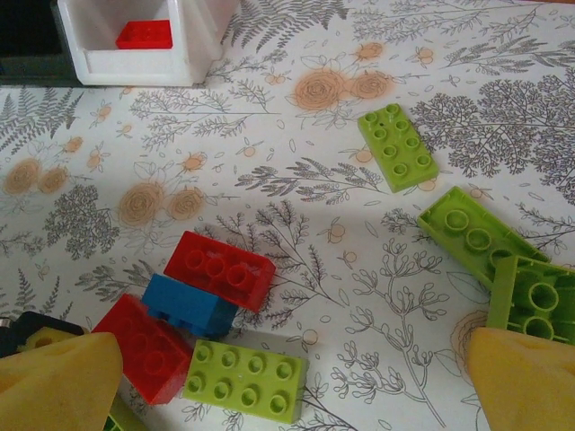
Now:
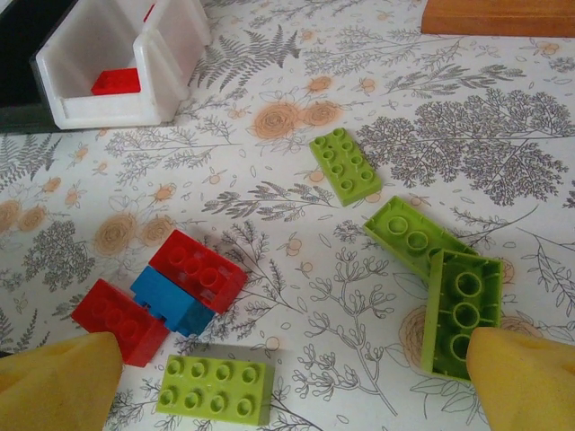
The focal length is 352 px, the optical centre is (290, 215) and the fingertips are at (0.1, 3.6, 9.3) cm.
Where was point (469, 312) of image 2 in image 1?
[541, 327]
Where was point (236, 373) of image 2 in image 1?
[270, 366]
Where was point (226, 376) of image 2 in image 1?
[259, 369]
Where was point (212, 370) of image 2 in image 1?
[244, 361]
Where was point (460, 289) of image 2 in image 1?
[533, 301]
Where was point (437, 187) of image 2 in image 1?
[502, 179]
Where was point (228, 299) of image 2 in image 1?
[259, 295]
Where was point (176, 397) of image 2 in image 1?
[205, 385]
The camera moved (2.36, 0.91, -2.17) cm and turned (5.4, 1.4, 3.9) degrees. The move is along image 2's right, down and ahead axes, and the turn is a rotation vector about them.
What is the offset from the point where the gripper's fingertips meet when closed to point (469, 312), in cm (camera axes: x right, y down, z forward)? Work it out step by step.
Same point in image 1: (541, 327)
Lens distortion: small
Without the rotation = (541, 327) rotated by (-5.4, -1.4, -3.9) degrees = (544, 345)
Parallax in x = 544 − 469 = 75 px
Pixels from centre = 544 − 290 = 254 px
Depth = (focal length × move right − pixels from centre × move ahead) ÷ parallax = (352 × 2.36 − 254 × (-2.17)) ÷ 75 = (830.72 − (-551.18)) ÷ 75 = 1381.9 ÷ 75 = 18.4 cm
Right of the camera = (x − centre x) × depth ÷ focal length = (469 − 290) × 18.4 ÷ 352 = 9.4 cm
Down from the camera = (y − centre y) × depth ÷ focal length = (312 − 215) × 18.4 ÷ 352 = 5.1 cm
From the fingertips = (right, down, depth) − fingertips = (9.4, 5.1, 18.4) − (0.1, 3.6, 9.3) = (9.3, 1.5, 9.1) cm
Between the fingers? no
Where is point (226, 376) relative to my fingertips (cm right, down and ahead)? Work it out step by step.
Same point in image 1: (259, 369)
Lens distortion: small
Without the rotation = (259, 369) rotated by (-5.4, -1.4, -3.9) degrees = (261, 413)
Parallax in y = 413 − 376 = 37 px
Pixels from centre = 413 − 215 = 198 px
Depth = (focal length × move down − pixels from centre × move ahead) ÷ parallax = (352 × 0.91 − 198 × (-2.17)) ÷ 37 = (320.32 − (-429.66)) ÷ 37 = 749.98 ÷ 37 = 20.3 cm
Right of the camera = (x − centre x) × depth ÷ focal length = (226 − 290) × 20.3 ÷ 352 = -3.7 cm
Down from the camera = (y − centre y) × depth ÷ focal length = (376 − 215) × 20.3 ÷ 352 = 9.3 cm
From the fingertips = (right, down, depth) − fingertips = (-3.7, 9.3, 20.3) − (0.1, 3.6, 9.3) = (-3.8, 5.7, 11.0) cm
Between the fingers? no
